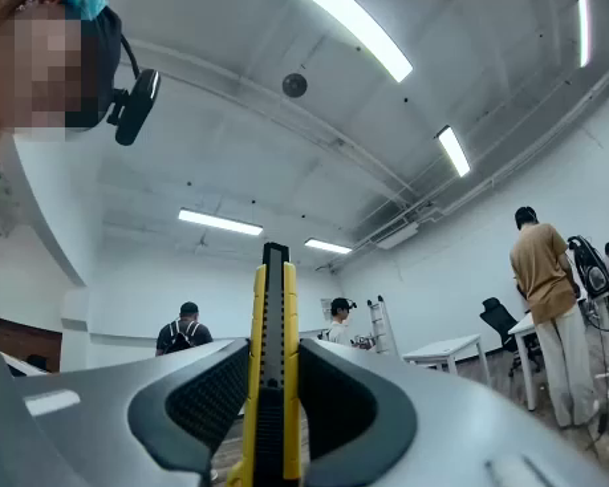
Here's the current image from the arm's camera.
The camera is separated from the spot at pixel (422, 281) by 141.0 in.
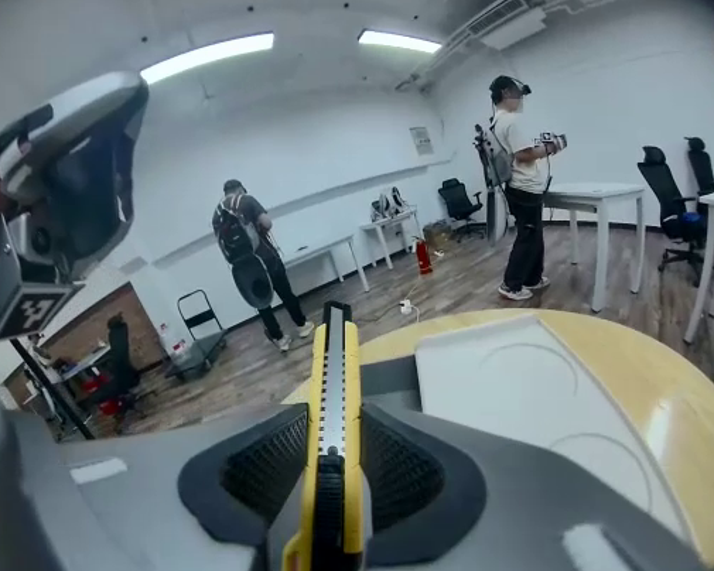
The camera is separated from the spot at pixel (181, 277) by 91.0 in.
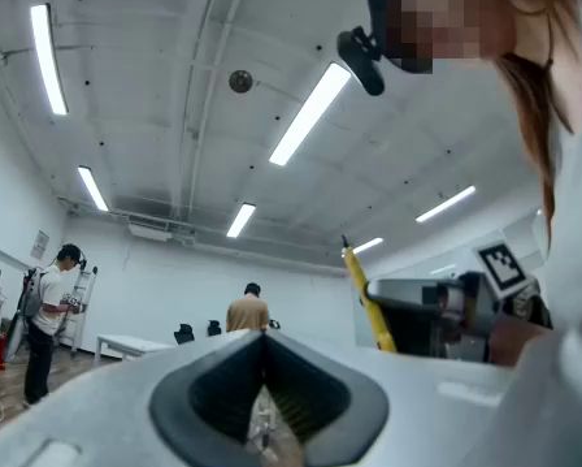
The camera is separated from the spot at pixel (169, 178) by 110.3 in.
